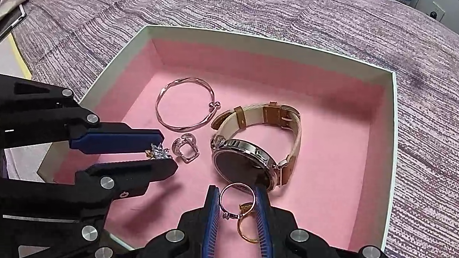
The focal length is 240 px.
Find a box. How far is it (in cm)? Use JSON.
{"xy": [338, 193], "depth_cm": 13.9}
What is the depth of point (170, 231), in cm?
7.9
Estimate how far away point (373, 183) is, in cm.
11.9
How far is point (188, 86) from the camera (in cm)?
19.8
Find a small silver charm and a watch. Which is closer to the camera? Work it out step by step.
Small silver charm: pixel (188, 138), depth ≈ 17.1 cm
Watch: pixel (239, 160), depth ≈ 12.6 cm
Compare the depths: 12.6 < 17.1
Closer: watch
